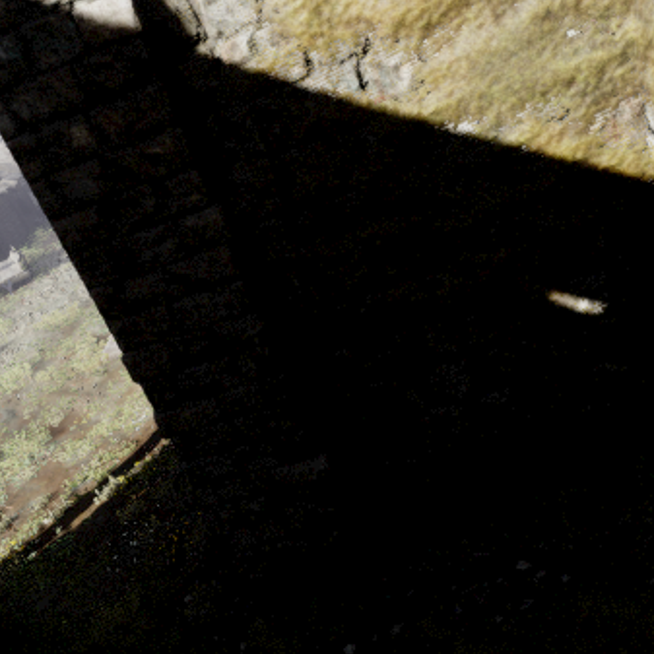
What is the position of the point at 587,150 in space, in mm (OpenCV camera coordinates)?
(2033, -1406, 5071)

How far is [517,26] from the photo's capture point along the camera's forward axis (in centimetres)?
459

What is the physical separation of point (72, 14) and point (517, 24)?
3.17 meters

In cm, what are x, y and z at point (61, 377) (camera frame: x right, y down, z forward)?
(-684, 128, 1539)

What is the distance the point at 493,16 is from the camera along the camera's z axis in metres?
4.55

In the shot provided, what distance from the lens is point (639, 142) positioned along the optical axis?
5.12 meters

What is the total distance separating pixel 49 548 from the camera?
9751 mm

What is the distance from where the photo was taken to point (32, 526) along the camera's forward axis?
10.6 m

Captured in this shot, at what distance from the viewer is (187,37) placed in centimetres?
450

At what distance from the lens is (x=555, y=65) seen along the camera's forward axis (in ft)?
15.6

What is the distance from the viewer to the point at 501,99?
483 cm

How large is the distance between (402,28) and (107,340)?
44.2 feet

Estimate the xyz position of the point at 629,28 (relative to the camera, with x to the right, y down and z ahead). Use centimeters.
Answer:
(218, -218, 466)

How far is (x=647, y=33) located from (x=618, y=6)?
29cm

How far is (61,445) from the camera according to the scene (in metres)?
13.1
